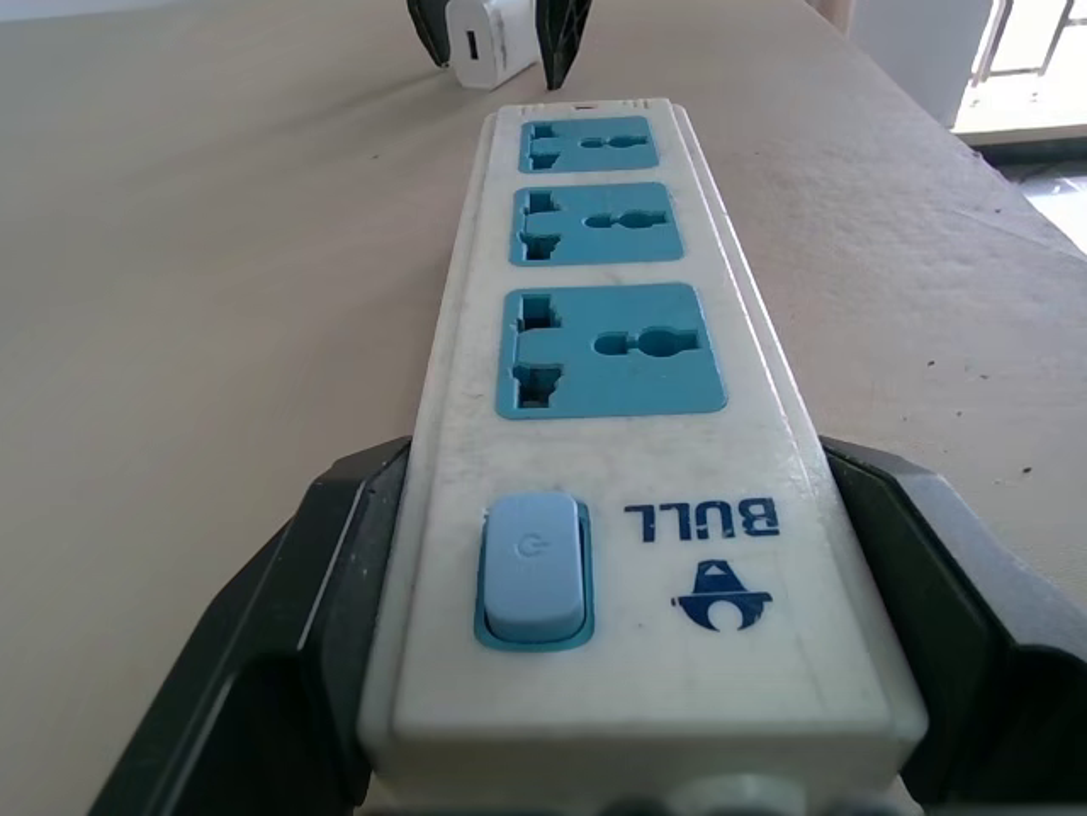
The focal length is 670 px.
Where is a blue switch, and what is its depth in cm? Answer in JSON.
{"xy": [534, 565], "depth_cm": 7.1}
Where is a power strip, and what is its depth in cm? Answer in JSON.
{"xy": [632, 611], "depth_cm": 7.1}
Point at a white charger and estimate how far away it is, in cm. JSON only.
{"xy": [493, 33], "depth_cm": 26.3}
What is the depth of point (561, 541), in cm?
7.3
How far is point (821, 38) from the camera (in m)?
0.303
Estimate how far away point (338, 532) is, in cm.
6.9
